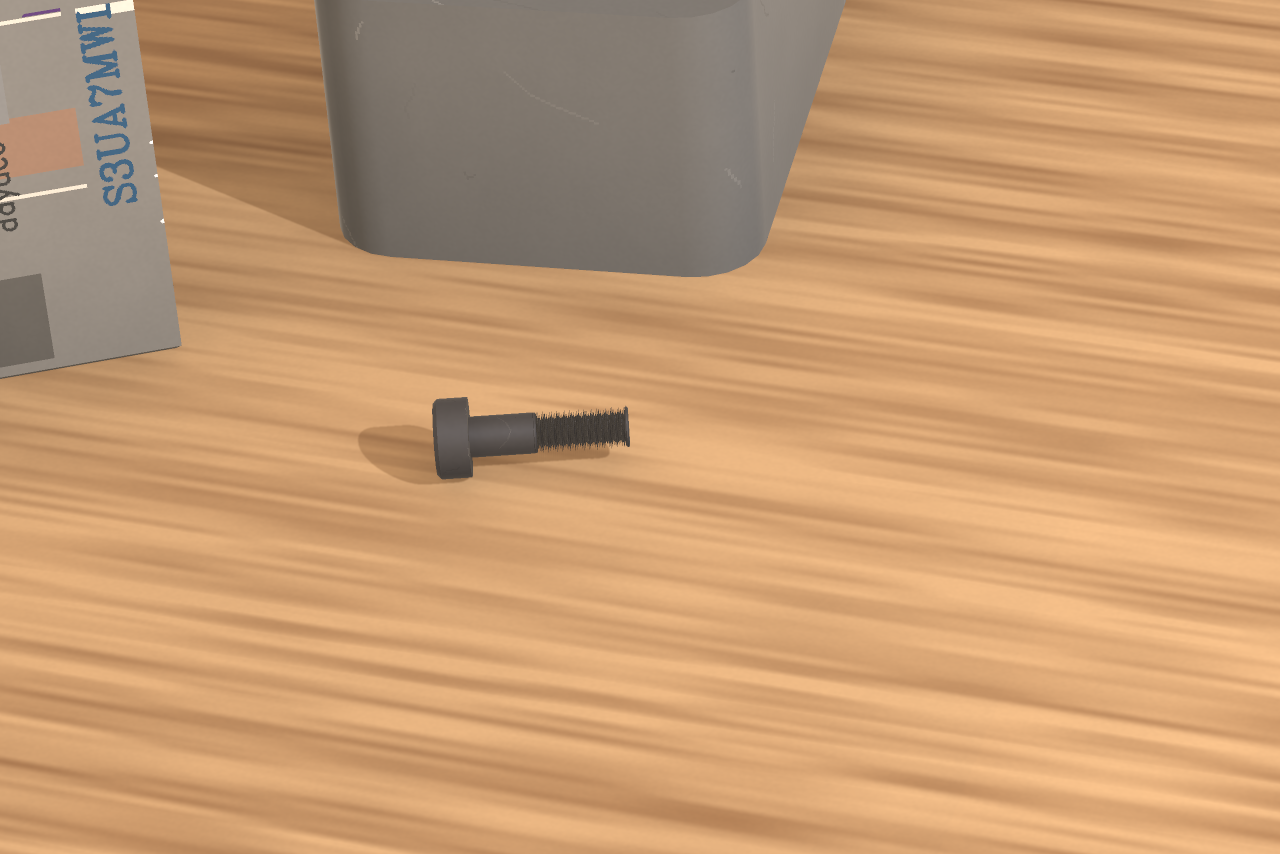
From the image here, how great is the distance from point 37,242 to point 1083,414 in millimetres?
152

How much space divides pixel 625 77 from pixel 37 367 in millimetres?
96

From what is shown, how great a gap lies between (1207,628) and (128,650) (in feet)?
0.476

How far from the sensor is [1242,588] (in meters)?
0.628

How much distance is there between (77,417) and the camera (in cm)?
67.6

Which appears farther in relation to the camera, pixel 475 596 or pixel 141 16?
pixel 141 16

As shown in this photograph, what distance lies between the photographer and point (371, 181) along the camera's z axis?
0.698m

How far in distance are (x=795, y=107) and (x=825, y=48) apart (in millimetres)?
26

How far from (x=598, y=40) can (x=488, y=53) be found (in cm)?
1.7

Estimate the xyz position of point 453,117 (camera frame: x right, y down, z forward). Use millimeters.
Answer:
(-27, -46, 688)

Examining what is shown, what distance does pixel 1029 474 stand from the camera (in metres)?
0.651

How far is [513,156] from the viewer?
69.0cm

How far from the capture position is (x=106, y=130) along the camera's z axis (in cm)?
66.4

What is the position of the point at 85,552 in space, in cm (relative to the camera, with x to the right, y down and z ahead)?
(-7.7, 1.7, 64.9)

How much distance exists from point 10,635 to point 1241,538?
168 mm

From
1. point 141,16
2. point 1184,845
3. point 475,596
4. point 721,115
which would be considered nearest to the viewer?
point 1184,845

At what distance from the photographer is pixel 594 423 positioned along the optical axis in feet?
2.147

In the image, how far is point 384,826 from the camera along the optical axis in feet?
1.963

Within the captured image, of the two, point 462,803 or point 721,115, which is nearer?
point 462,803

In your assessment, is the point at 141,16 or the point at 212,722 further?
the point at 141,16

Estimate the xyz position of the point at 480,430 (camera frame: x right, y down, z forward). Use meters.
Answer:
(-0.022, 0.000, 0.654)

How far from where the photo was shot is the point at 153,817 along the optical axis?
60.2 cm

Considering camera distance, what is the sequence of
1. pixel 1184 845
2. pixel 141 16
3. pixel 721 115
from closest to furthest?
pixel 1184 845, pixel 721 115, pixel 141 16
